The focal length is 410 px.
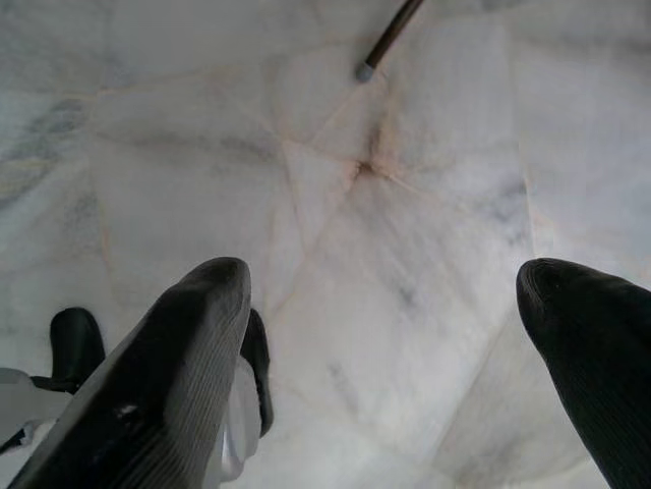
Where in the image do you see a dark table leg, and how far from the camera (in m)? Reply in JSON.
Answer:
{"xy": [390, 40], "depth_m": 0.597}

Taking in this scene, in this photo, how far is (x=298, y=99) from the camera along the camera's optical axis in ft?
2.155

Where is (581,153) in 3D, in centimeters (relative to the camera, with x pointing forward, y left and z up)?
(67.1, -42.4, 13.4)

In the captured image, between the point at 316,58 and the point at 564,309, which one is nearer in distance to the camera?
the point at 564,309

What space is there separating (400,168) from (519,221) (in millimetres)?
212

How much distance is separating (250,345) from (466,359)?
0.339 m

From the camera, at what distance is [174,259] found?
64.1cm

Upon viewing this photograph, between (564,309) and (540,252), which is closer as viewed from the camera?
(564,309)

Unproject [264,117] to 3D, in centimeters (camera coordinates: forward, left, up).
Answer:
(65.4, 9.4, 18.7)

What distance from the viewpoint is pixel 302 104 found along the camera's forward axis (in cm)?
65.7

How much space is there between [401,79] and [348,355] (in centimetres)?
44.8

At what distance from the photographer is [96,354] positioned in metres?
0.614

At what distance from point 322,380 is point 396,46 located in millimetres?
547

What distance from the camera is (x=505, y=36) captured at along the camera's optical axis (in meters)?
0.677

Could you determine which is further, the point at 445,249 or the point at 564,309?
the point at 445,249

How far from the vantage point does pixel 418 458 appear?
639mm

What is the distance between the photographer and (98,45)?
661 mm

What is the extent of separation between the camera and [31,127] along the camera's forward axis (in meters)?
0.652
